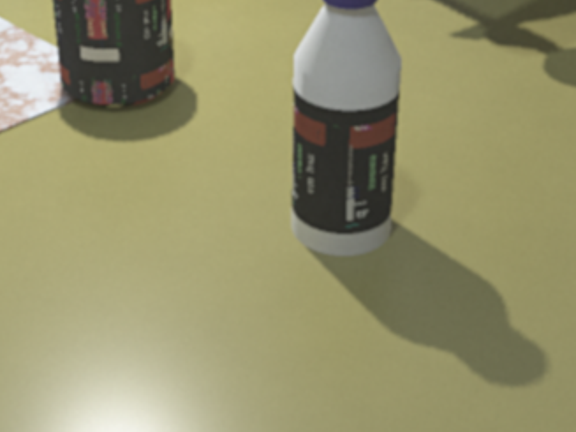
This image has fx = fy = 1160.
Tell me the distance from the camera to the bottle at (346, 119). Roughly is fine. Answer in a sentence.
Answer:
That's 62 centimeters.
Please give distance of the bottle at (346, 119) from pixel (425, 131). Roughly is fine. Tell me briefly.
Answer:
Roughly 18 centimeters.
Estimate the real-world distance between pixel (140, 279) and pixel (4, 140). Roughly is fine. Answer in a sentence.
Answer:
It comes to 19 centimeters.
